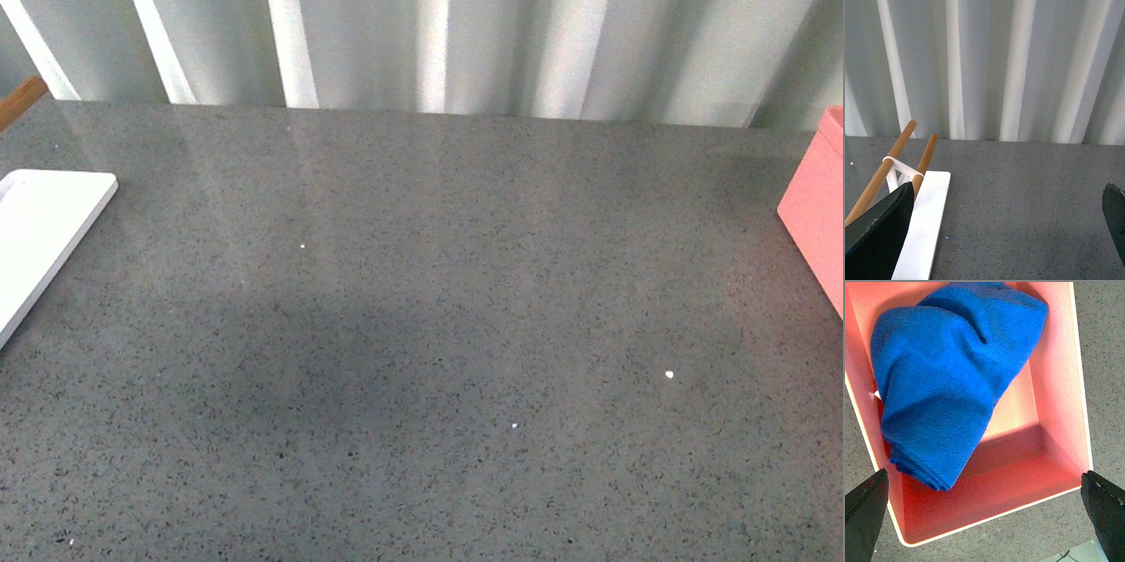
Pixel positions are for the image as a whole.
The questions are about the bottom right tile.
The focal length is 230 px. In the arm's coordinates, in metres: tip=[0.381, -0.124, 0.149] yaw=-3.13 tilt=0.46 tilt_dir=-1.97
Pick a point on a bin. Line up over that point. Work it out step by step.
Bin: at (1061, 457)
Spot straight below the gripper: (942, 432)
Offset right in the image ≈ 0.169 m
Offset up in the image ≈ -0.045 m
Image right, in the arm's axes = (cos(yaw), sin(yaw)) = (cos(-3.13), sin(-3.13)) = (-1.000, -0.012)
Image up, in the arm's axes = (-sin(yaw), cos(yaw)) = (0.012, -1.000)
Move = offset right × image right + offset up × image up = 0.169 × (-1.000, -0.012) + (-0.045) × (0.012, -1.000) = (-0.170, 0.043) m
New position = tip + move = (0.381, -0.124) + (-0.170, 0.043) = (0.211, -0.081) m
Distance to move = √((-0.170)² + 0.043²) = 0.175 m
Lined up to begin with (within 0.02 m)? 0.175 ≥ 0.02, so no
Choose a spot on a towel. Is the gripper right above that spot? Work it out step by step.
Towel: at (950, 381)
Spot straight below the gripper: (942, 432)
Offset right in the image ≈ 0.010 m
Offset up in the image ≈ 0.052 m
Image right, in the arm's axes = (cos(yaw), sin(yaw)) = (cos(-3.13), sin(-3.13)) = (-1.000, -0.012)
Image up, in the arm's axes = (-sin(yaw), cos(yaw)) = (0.012, -1.000)
Move = offset right × image right + offset up × image up = 0.010 × (-1.000, -0.012) + 0.052 × (0.012, -1.000) = (-0.009, -0.052) m
New position = tip + move = (0.381, -0.124) + (-0.009, -0.052) = (0.372, -0.176) m
Distance to move = √((-0.009)² + (-0.052)²) = 0.053 m
Lined up (within 0.02 m)? 0.053 ≥ 0.02, so no
